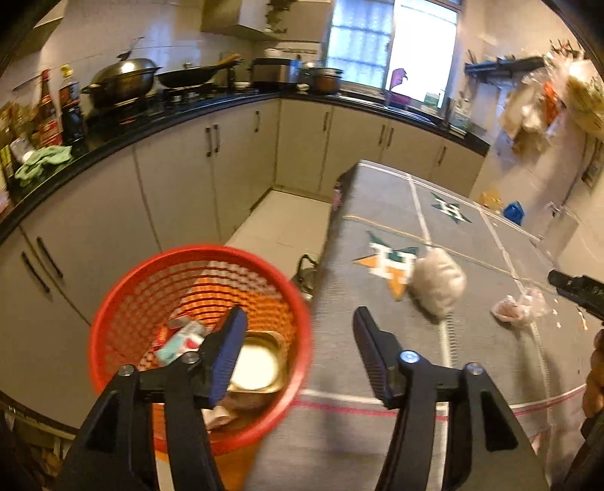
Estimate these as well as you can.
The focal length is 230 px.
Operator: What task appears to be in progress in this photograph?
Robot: The gripper appears to be clearing items from the table into the basket.
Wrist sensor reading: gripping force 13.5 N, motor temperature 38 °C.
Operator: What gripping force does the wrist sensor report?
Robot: The wrist sensor reports a gripping force of 13.5 N.
Operator: Is the table @ [377, 434] less than 30 centimetres away from where the picture was taken?
Robot: yes
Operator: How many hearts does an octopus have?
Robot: Three hearts
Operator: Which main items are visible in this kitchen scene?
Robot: The scene shows a red basket, a covered table with crumpled bags, cabinets, a dark countertop, cookware, bottles and a window.
Operator: Please compute the straight-line distance between the white crumpled bag @ [438, 281] and the table @ [377, 434].
Robot: 14.9 centimetres
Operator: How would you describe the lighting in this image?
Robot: Bright daylight from an overexposed window
Operator: Camera-to-black counter @ [151, 125] range?
Robot: 50.9 centimetres
